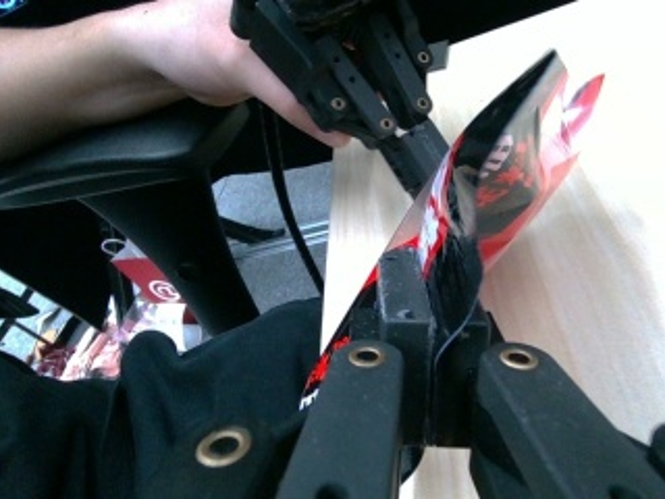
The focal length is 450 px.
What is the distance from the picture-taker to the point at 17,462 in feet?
0.75

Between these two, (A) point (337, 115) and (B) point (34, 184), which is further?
(B) point (34, 184)

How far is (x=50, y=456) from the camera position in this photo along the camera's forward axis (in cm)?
24.1

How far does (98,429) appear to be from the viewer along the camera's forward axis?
0.920ft

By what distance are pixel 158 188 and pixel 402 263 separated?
29.6cm

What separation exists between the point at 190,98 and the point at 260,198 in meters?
1.23

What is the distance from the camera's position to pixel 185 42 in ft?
0.81

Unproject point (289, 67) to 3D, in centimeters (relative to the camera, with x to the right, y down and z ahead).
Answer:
(-1.8, -7.6, 19.2)

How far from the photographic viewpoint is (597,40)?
298 mm

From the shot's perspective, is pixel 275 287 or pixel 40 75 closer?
pixel 40 75

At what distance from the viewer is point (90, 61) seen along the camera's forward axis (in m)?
0.29

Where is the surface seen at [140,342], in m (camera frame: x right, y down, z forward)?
(-0.142, 0.069, 0.350)

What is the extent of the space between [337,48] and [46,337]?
164.4cm

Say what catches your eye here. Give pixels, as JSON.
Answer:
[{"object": "packet", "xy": [497, 171]}]

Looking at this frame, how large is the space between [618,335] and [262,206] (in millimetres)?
1389

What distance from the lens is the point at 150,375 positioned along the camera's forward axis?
314mm

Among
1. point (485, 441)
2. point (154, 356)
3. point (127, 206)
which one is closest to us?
point (485, 441)

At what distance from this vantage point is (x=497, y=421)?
0.06 m
